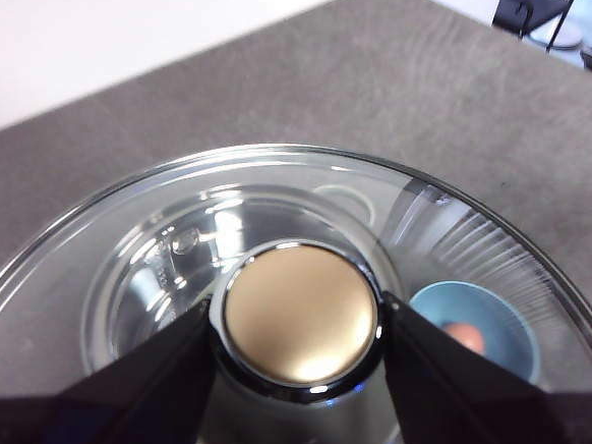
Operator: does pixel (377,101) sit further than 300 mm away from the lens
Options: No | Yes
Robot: Yes
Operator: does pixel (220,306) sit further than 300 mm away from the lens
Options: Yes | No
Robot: No
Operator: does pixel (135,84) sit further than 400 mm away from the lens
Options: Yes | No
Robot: Yes
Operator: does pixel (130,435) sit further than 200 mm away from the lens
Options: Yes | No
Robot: No
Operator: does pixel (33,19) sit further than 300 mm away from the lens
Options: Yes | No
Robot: Yes
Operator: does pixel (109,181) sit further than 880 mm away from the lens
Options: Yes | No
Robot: No
